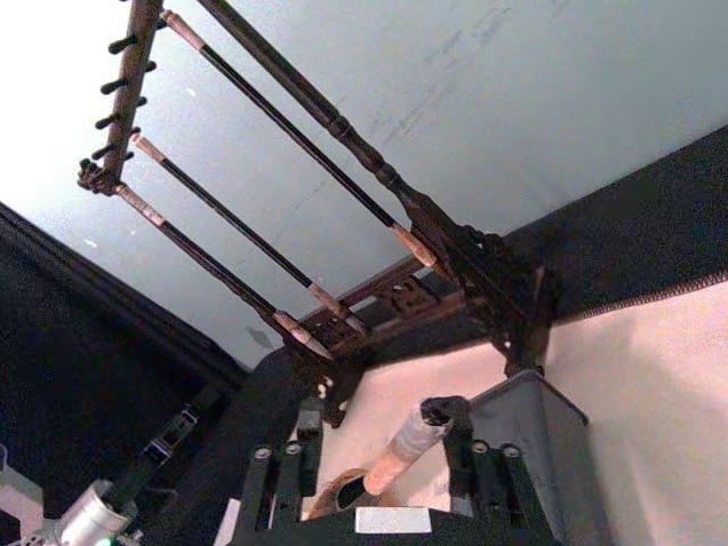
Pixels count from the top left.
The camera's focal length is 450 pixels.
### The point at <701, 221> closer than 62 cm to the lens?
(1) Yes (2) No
1

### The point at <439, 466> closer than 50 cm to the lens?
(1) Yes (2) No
1

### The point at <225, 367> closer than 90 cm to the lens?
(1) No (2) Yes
1

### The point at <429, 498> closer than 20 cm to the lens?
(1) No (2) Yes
1

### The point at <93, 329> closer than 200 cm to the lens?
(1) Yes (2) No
1

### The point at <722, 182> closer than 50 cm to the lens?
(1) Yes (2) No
1

